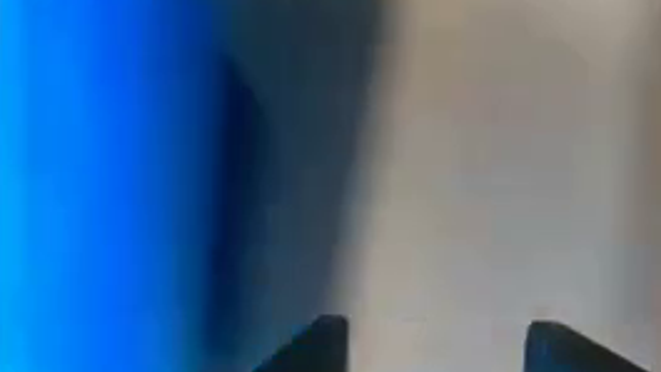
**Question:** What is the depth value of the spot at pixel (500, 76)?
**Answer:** 210 mm

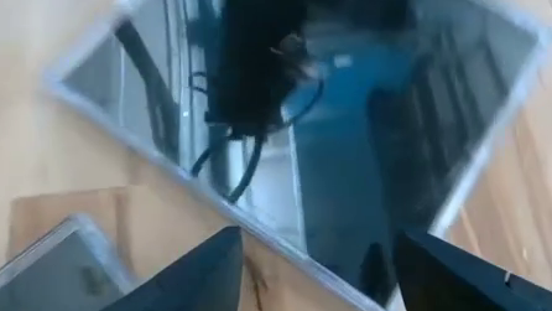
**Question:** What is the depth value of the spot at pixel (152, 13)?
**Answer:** 164 mm

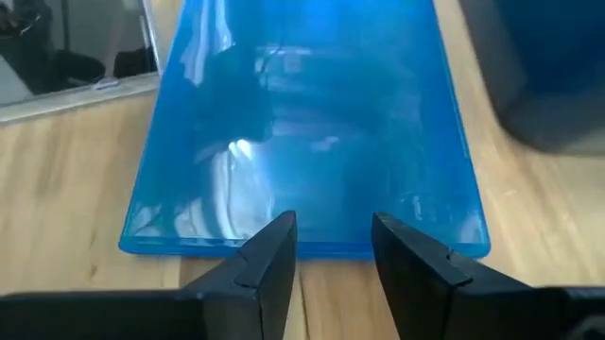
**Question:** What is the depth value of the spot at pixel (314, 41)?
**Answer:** 150 mm

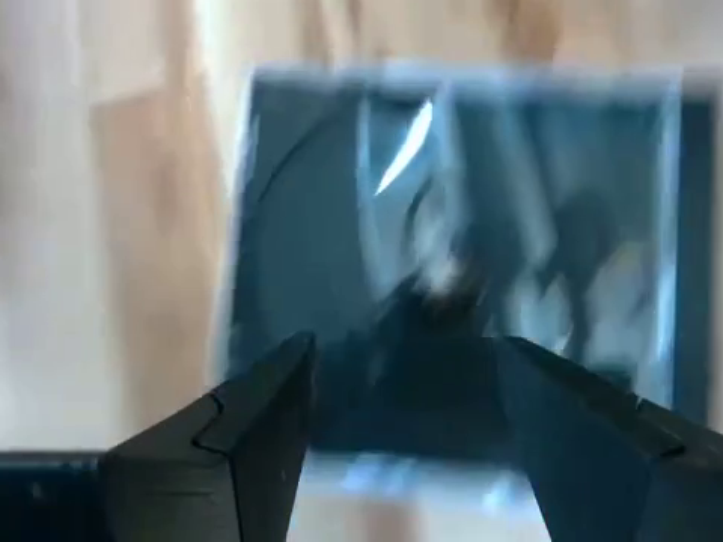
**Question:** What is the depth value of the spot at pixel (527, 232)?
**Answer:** 148 mm

